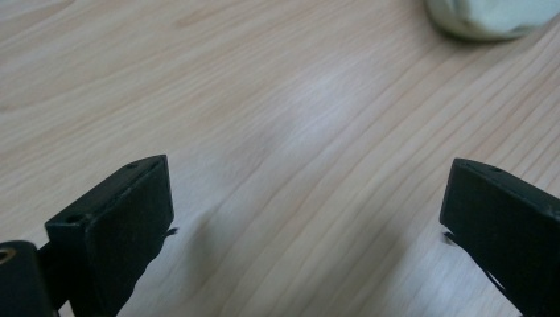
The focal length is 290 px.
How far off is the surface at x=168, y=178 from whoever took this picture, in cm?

8.7cm.

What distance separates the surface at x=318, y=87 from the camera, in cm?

13.9cm.

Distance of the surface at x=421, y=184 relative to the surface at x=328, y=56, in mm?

78mm.

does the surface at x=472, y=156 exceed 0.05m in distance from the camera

Yep.

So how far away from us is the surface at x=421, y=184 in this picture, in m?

0.119m.

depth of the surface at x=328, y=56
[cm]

14.8cm.

